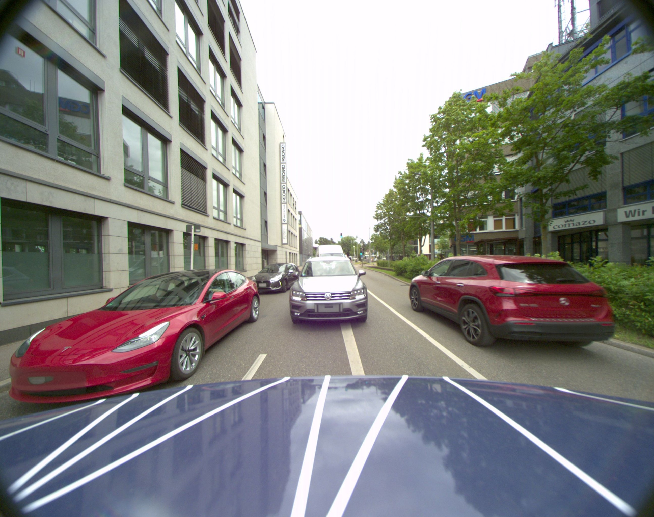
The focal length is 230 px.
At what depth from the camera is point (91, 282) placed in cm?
625

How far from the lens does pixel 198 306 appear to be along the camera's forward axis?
432 centimetres

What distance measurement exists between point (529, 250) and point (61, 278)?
89.9 ft

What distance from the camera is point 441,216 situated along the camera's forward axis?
2385cm

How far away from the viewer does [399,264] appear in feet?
59.0

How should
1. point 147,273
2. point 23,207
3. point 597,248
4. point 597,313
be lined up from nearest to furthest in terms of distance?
point 597,313
point 23,207
point 147,273
point 597,248

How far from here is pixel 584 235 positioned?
19198 millimetres

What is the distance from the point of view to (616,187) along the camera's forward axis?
12.2 m

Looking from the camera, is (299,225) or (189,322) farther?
(299,225)

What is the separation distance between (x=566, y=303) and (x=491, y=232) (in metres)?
29.5

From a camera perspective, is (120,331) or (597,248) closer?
(120,331)

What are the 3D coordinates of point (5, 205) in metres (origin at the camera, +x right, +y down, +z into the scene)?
(-6.15, -1.05, 4.37)

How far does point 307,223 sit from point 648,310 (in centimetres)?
6671

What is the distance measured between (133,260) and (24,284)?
2.79m

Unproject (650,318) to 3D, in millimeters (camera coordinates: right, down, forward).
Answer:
(3210, 570, 2288)

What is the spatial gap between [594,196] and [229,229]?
2164 cm

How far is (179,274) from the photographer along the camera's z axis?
30.8ft

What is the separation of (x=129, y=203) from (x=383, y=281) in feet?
48.8

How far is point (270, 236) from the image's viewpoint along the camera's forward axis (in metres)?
27.9

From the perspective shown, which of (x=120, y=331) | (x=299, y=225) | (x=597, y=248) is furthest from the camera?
(x=299, y=225)

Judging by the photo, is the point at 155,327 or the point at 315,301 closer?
the point at 155,327

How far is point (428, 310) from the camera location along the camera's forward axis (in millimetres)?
5754

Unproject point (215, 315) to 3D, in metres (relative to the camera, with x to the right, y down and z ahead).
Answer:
(-1.98, 0.96, 4.04)
